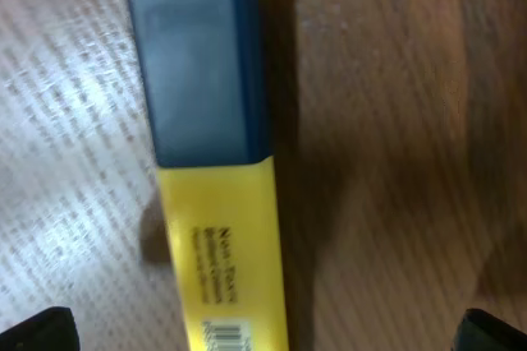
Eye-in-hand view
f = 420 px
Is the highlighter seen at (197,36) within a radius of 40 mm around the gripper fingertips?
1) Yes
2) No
2
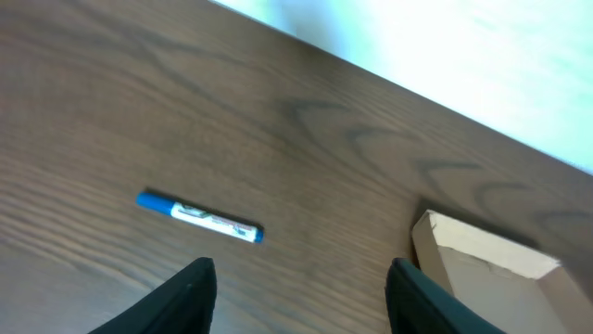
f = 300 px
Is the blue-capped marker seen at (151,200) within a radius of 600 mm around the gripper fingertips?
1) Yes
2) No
1
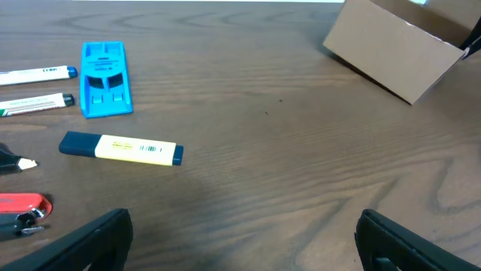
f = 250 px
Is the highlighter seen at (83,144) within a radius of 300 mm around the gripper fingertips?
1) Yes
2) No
1
